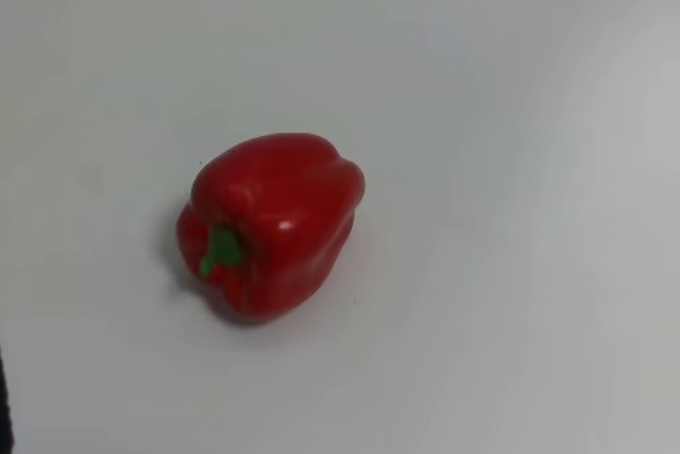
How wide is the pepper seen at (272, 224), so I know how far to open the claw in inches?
3.6 in
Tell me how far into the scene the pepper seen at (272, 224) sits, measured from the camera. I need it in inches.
14.6 in
